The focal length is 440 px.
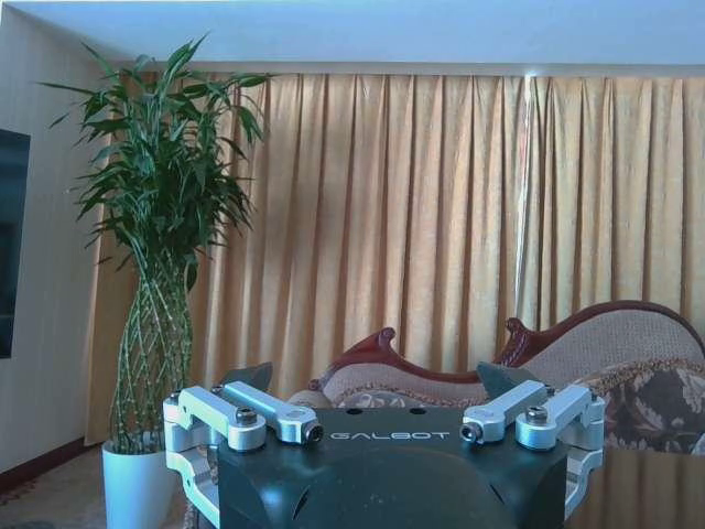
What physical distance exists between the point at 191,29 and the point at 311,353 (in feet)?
5.96

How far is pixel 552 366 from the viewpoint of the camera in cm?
185.7

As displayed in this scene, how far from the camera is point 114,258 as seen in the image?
2.67m

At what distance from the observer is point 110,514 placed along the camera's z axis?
1.79 meters

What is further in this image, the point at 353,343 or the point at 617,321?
the point at 353,343

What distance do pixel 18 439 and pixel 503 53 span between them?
10.267 ft

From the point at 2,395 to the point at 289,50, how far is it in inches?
87.43

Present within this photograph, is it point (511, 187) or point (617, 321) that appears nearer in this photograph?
point (617, 321)

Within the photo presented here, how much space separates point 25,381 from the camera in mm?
2194

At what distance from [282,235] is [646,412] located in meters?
1.96

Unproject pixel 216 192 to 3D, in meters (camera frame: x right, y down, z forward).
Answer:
(-0.615, -0.348, 1.932)

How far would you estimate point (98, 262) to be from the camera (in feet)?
8.35

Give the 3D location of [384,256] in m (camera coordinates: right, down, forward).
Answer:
(0.178, -0.082, 2.546)

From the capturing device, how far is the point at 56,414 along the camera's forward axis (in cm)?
240.5

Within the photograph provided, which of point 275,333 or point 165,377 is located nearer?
point 165,377

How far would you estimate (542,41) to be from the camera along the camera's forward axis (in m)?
2.04

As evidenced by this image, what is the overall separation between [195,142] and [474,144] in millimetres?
1534

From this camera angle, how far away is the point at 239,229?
2.54 metres

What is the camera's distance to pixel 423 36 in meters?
2.06

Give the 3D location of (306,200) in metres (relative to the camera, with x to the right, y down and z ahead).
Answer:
(-0.286, -0.421, 2.603)

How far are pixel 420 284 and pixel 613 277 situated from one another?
108.9 cm
